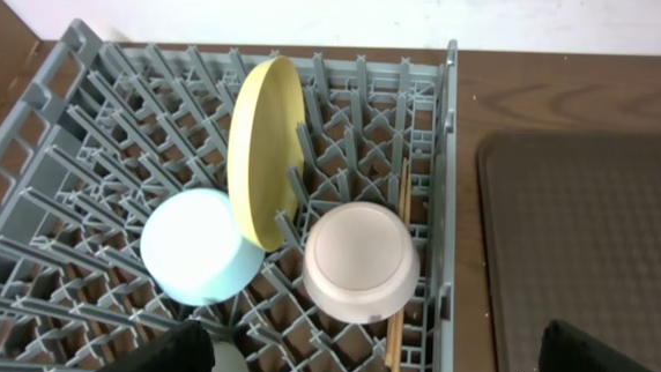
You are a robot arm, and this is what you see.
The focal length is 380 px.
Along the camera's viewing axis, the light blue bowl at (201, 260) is 34 centimeters out.
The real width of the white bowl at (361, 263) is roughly 10 centimeters.
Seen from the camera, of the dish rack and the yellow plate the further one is the dish rack.
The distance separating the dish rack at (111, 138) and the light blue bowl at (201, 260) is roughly 29 centimeters.
